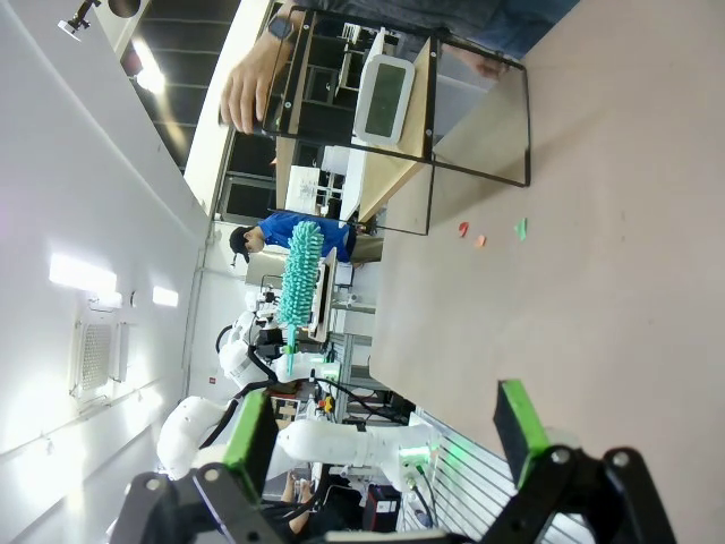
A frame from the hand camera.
The camera is separated from the spot at (x=79, y=500) by two hundred twenty centimetres.
The spot at (x=478, y=226) lies at roughly sixty-seven centimetres from the camera.
In camera coordinates, the spot at (x=83, y=143) has a depth of two hundred sixteen centimetres.
